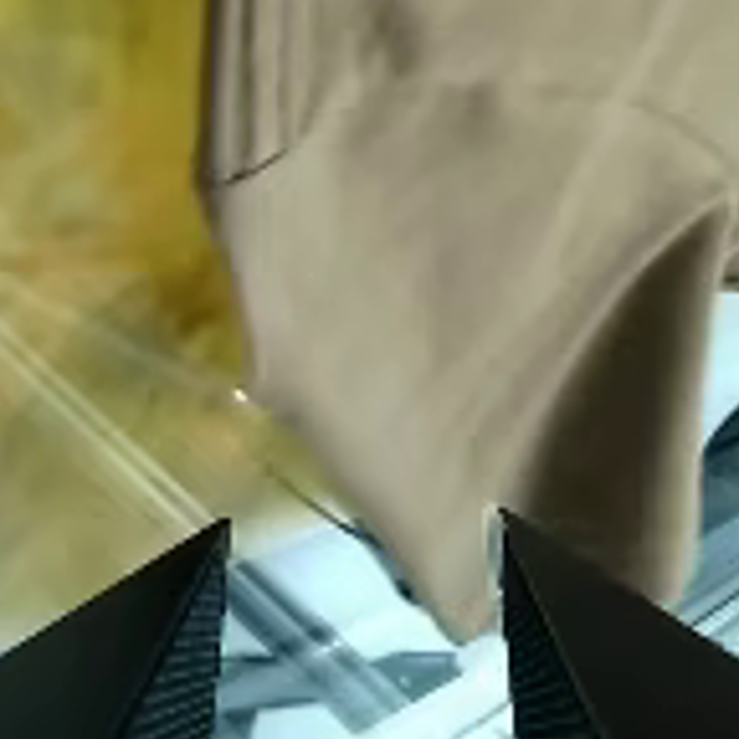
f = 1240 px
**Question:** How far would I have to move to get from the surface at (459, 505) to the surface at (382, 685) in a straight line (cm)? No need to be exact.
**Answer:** approx 8 centimeters

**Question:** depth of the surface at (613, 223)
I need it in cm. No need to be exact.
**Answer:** Estimated at 36 centimeters.

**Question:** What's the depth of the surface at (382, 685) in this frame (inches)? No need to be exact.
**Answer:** Maybe 17 inches.

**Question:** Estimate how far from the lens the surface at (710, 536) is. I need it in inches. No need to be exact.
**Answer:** Approximately 23 inches.

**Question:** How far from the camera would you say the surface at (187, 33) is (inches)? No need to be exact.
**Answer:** The depth is 8 inches.

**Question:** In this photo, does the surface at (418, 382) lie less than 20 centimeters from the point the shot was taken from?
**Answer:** No.

